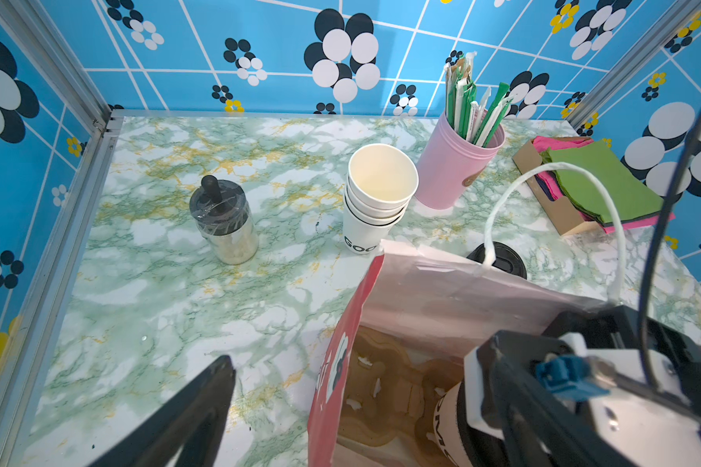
So if the arm pushes the gripper 100 mm forward, do the fingertips end up past the white cup at pixel (382, 173) or not? (yes/no) -> no
From the camera's view, compared with the white cup at pixel (382, 173), is the lid at pixel (218, 206) right or left? -> left
